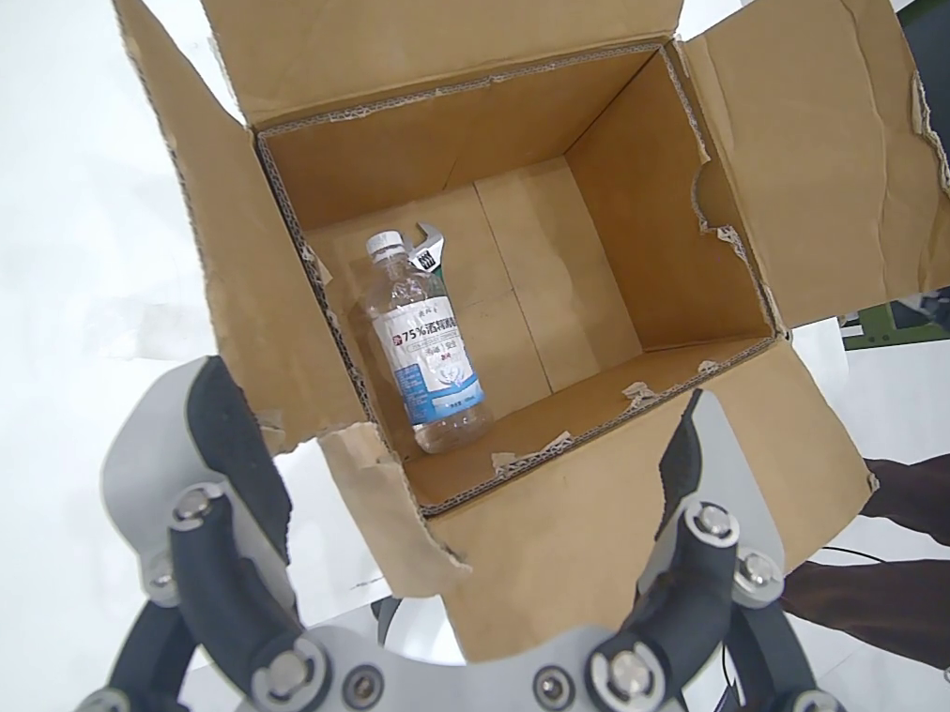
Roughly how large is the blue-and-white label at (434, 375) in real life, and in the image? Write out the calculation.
True size ≈ 9.1 cm
Opposite edges: (408, 305), (449, 415)
Size in the image = √((449 - 408)² + (415 - 305)²) = 117 px
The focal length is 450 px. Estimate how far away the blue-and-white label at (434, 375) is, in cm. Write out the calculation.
Depth = focal length × true size / size in the image = 450 × 9.1 / 117 = 35.0 cm
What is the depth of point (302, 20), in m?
0.215
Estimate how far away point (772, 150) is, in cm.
29.3
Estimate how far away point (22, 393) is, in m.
0.328
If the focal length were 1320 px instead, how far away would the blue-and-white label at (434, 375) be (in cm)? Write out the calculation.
Depth = focal length × true size / size in the image = 1320 × 9.1 / 117 = 102.7 cm
